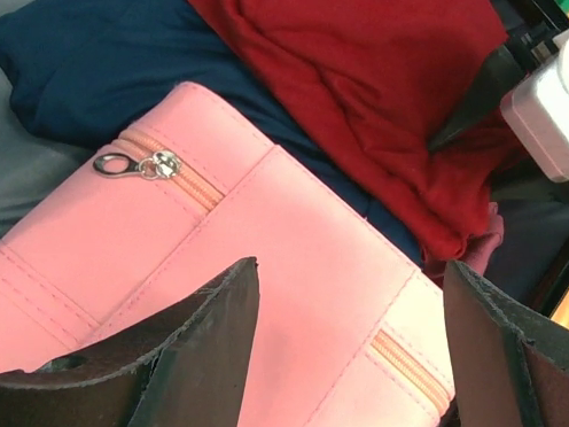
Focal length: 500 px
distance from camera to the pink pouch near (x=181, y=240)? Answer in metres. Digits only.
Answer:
0.202
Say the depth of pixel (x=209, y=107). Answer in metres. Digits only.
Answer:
0.221
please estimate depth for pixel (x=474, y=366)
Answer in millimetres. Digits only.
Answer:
106
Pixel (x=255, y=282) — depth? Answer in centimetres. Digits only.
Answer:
14.3
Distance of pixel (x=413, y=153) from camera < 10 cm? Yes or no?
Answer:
No.
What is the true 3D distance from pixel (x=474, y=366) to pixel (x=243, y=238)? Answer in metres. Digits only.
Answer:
0.118
